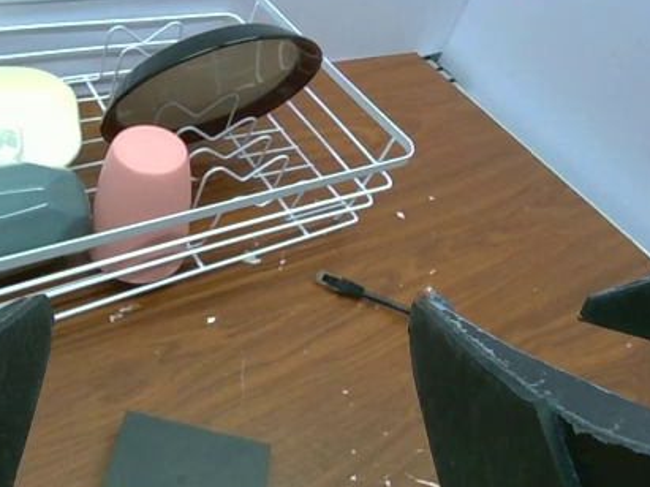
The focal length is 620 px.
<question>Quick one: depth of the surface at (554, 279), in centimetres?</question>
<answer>66.9 cm</answer>
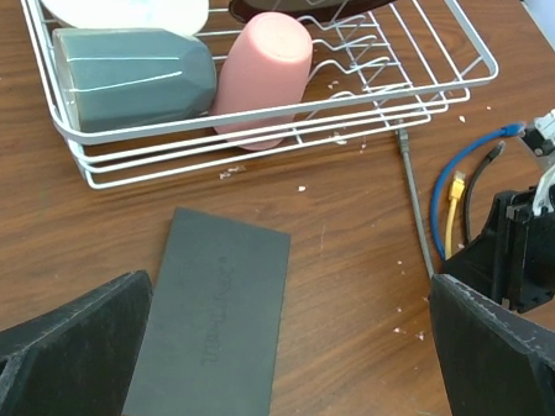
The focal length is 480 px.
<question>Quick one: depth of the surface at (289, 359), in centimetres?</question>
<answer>39.5 cm</answer>
